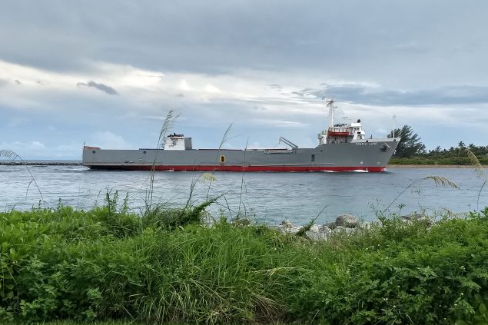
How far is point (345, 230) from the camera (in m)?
7.713
